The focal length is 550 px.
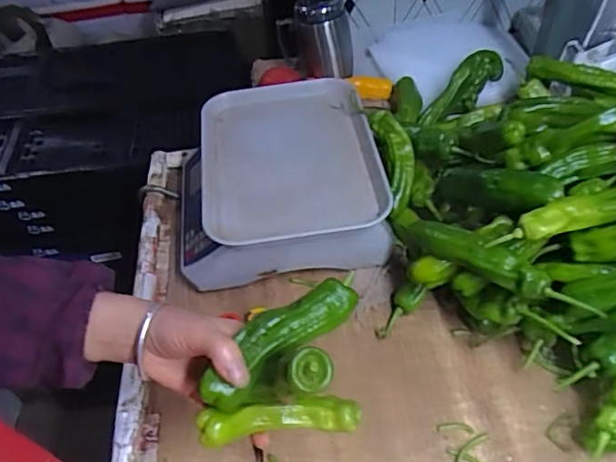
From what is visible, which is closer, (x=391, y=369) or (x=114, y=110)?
(x=391, y=369)

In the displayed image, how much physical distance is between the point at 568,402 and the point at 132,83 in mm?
905

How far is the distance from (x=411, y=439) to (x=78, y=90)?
927 millimetres

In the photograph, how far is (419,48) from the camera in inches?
39.92

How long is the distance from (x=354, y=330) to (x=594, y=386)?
25.7cm

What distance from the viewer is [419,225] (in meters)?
0.605

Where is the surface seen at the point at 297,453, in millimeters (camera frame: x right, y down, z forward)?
(-11, 225, 552)

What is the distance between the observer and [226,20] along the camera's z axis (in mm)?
1684

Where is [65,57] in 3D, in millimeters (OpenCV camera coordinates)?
(-518, -371, 1157)

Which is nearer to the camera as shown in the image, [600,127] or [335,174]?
[600,127]

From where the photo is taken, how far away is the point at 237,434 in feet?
1.350

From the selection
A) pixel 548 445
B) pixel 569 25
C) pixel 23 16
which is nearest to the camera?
pixel 548 445

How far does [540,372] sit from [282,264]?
0.310 m

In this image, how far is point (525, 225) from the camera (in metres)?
0.510

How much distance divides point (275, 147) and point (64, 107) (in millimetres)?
577

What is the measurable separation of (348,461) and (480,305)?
20.7 cm

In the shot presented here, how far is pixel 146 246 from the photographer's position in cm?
71.9

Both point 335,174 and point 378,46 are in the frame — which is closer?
point 335,174

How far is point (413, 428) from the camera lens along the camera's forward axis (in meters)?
0.560

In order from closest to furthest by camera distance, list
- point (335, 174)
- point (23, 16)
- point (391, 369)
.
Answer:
point (391, 369), point (335, 174), point (23, 16)

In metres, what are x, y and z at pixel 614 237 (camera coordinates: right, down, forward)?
(0.295, 0.007, 0.530)

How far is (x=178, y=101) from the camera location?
0.966 m

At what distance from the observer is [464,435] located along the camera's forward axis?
550 mm
